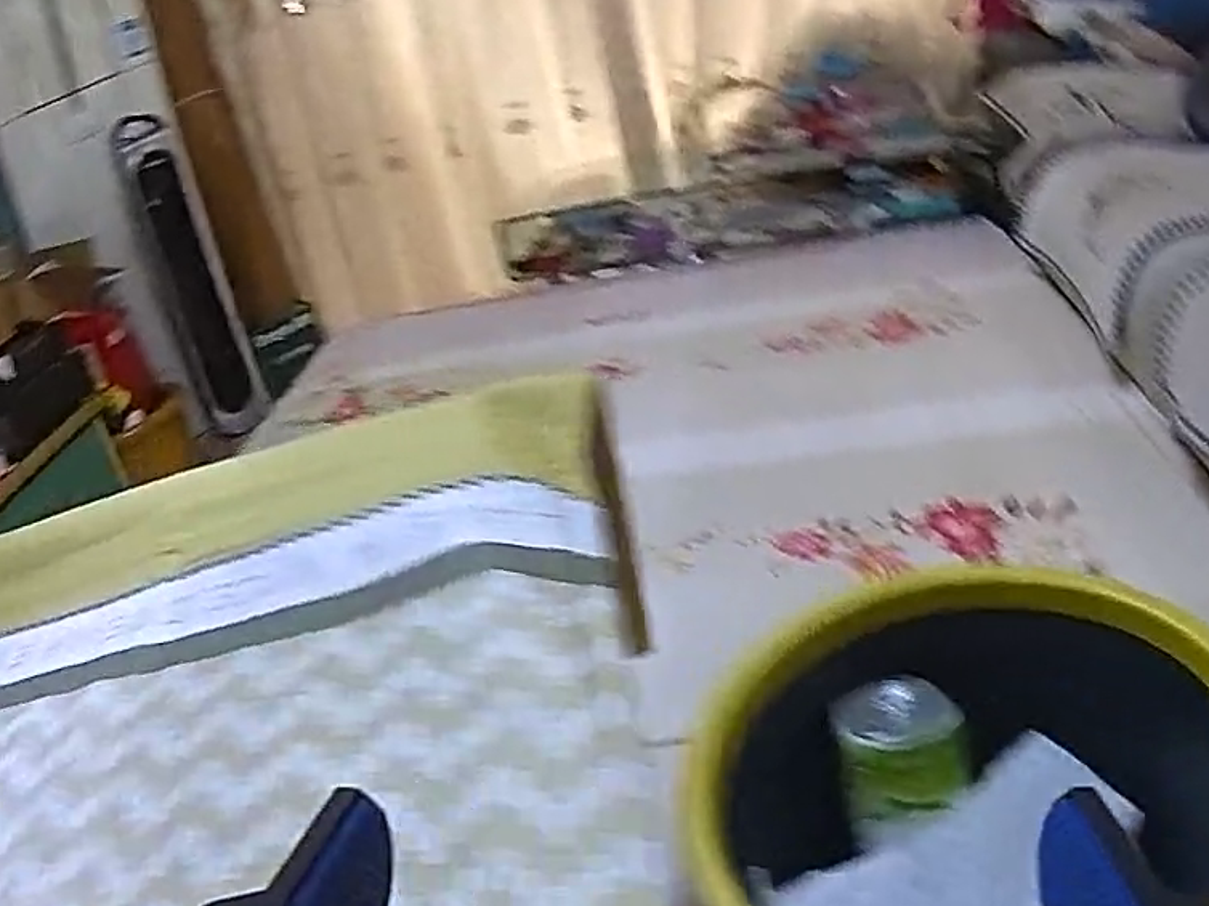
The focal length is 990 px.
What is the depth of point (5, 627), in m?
0.45
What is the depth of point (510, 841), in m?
0.28
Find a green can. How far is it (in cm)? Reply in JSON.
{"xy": [898, 760], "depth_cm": 39.3}
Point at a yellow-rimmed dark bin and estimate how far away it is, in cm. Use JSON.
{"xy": [722, 783], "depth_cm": 36.3}
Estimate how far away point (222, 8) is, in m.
2.31
